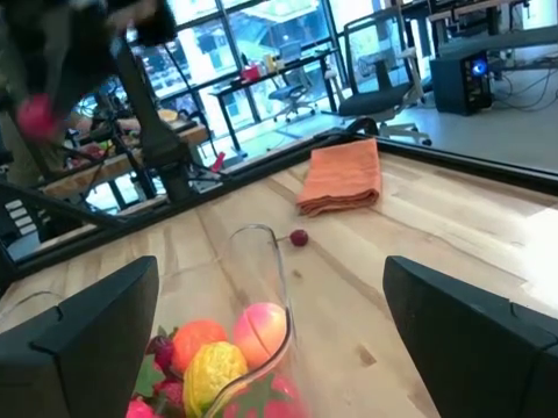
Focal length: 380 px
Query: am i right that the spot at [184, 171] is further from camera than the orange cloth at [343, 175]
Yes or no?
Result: Yes
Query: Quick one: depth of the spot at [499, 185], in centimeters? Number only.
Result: 48.0
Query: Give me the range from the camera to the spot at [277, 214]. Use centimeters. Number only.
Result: 60.0
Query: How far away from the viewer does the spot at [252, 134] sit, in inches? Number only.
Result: 159.6
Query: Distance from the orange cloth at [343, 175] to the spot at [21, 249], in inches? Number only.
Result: 25.8
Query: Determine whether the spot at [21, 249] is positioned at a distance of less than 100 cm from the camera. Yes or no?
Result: Yes
